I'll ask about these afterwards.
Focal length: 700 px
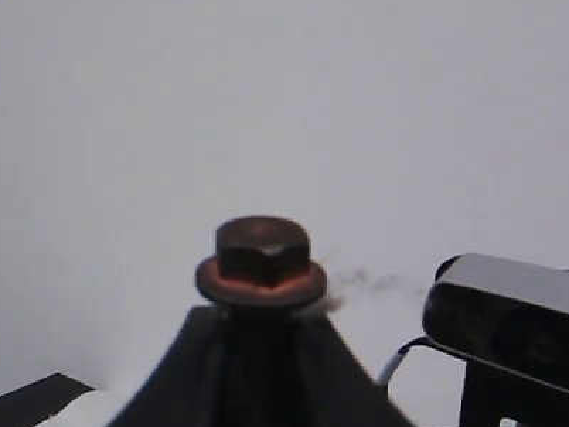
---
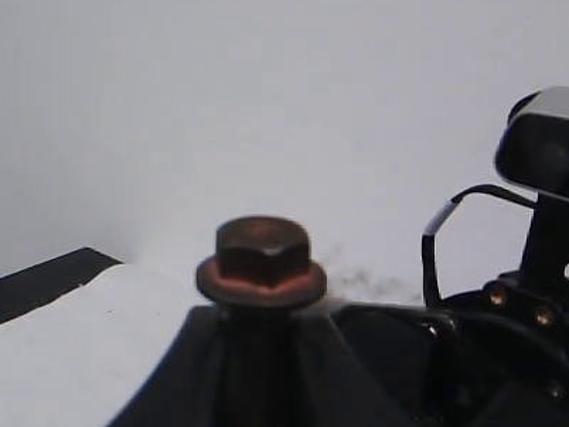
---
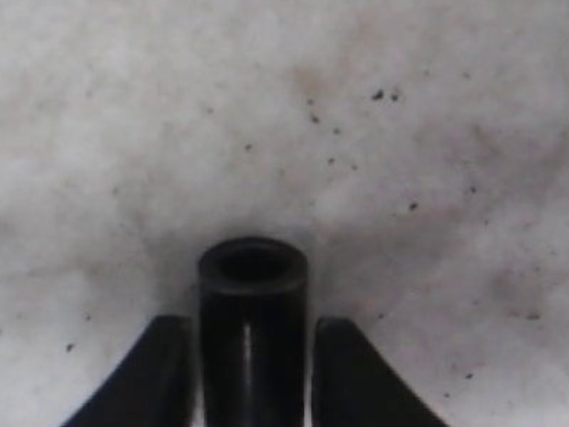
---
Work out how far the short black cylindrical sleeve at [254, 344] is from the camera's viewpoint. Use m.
Roughly 0.108 meters
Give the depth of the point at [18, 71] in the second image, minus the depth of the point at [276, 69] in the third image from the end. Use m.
0.136 meters
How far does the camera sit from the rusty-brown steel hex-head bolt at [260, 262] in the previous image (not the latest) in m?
Roughly 0.106 meters
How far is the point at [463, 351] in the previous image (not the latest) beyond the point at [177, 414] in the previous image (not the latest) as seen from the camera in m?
Roughly 0.106 meters
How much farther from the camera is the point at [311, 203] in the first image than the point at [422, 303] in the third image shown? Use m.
0.568 meters
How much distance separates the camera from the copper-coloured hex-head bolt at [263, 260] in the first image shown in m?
Roughly 0.108 meters
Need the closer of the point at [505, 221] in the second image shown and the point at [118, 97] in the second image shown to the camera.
The point at [505, 221] in the second image shown
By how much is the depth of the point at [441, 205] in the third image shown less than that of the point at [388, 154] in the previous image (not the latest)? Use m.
0.562 meters
